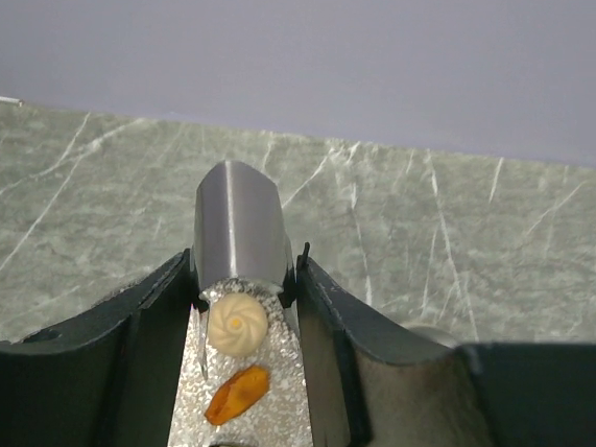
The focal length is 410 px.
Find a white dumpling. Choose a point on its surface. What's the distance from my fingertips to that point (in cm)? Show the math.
Where the fingertips would meet: pixel (244, 263), depth ~ 14.9 cm
White dumpling: pixel (237, 319), depth ~ 37.5 cm
Forward = object depth - fingertip depth = 37.5 - 14.9 = 22.6 cm
Right of the fingertips ~ -1.5 cm
Down from the fingertips ~ 7.8 cm
Straight-line distance = sqrt(forward**2 + right**2 + down**2) = sqrt(22.6**2 + (-1.5)**2 + 7.8**2) = 24.0 cm
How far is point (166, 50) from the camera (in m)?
0.41
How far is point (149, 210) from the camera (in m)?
0.46
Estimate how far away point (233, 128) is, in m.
0.50
